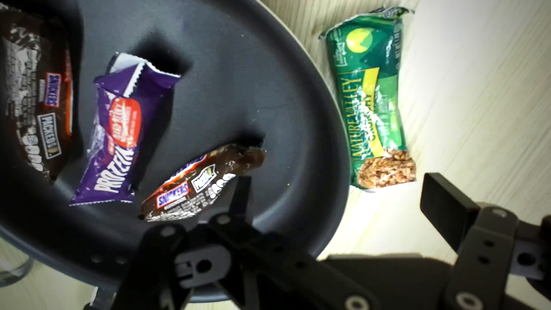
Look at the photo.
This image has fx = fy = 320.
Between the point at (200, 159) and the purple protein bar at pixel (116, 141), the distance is 6 cm.
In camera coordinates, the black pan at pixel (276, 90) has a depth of 23 cm.
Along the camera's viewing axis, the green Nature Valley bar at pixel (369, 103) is 20 cm out.
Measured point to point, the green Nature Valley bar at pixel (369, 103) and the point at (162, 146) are 17 cm apart.
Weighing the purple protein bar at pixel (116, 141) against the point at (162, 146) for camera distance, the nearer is the purple protein bar at pixel (116, 141).
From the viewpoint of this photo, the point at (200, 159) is 25 cm away.
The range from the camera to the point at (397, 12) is 18 cm.
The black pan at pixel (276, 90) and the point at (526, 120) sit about 18 cm from each other.
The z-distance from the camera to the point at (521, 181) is 25 cm.
